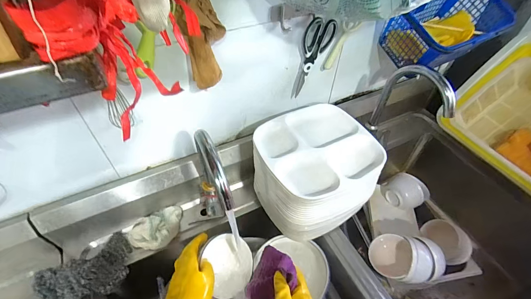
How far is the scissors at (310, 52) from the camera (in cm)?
65.9
